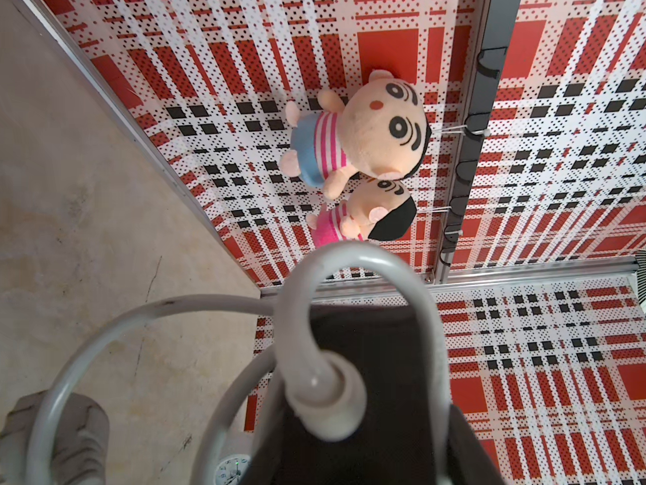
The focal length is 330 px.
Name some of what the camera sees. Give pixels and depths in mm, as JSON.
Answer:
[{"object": "strip", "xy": [484, 62], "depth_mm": 326}]

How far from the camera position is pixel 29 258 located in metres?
0.338

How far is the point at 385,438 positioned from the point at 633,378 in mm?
928

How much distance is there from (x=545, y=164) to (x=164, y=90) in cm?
58.7

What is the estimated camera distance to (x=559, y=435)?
64.8 centimetres

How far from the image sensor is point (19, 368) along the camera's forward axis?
0.325 m

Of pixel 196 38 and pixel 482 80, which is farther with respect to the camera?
pixel 196 38

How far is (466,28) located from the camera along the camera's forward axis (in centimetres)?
35.7

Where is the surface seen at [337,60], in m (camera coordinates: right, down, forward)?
(0.021, -0.212, 0.412)

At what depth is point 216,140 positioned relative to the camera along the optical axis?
55.1cm

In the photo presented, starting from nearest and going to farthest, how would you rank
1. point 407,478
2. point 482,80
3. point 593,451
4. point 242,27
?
point 407,478
point 482,80
point 242,27
point 593,451

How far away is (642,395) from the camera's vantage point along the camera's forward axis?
64.2 cm

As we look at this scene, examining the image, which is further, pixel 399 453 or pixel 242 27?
pixel 242 27

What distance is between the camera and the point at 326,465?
0.070m

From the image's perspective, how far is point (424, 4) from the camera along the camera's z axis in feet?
1.132

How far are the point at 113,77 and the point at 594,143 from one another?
2.261 ft

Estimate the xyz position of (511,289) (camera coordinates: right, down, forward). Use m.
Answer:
(0.490, 0.113, 0.811)

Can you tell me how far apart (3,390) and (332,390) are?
359 millimetres
